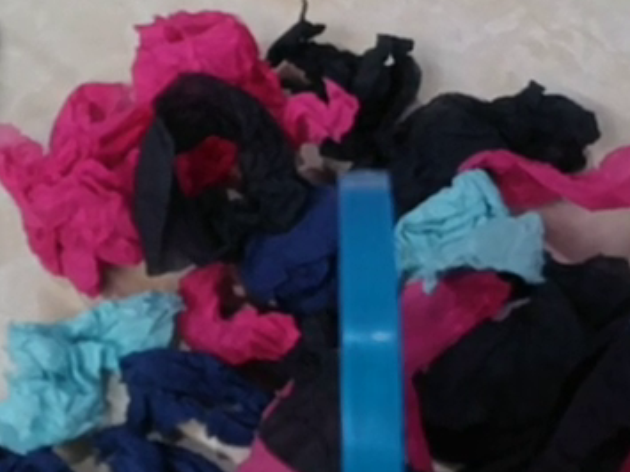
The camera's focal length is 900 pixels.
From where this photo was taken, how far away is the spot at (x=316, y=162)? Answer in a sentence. I'd say 12.5 in.
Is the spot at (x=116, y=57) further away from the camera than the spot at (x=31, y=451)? yes
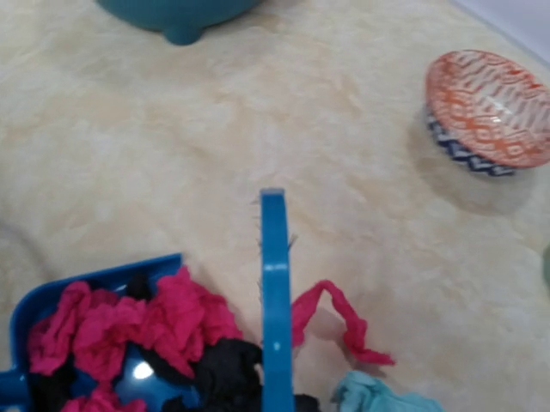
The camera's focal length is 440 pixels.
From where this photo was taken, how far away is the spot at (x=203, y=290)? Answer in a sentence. I'd say 10.4 in.
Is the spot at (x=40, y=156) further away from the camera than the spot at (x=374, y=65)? no
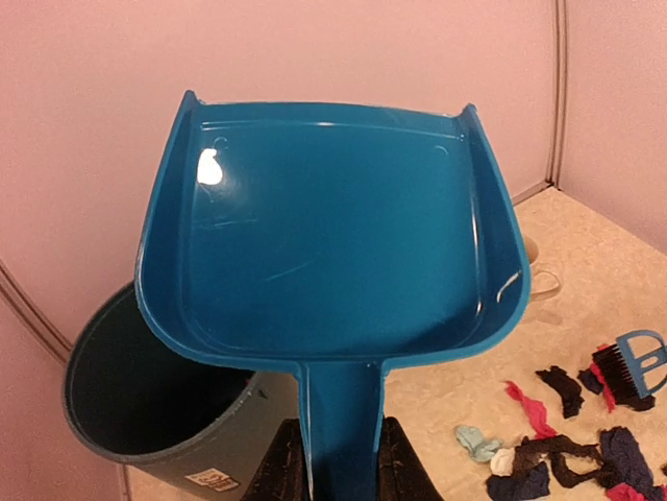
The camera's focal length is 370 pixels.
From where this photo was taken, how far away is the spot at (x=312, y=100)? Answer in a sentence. I'd say 20.6 in.
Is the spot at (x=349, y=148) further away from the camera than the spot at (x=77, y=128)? no
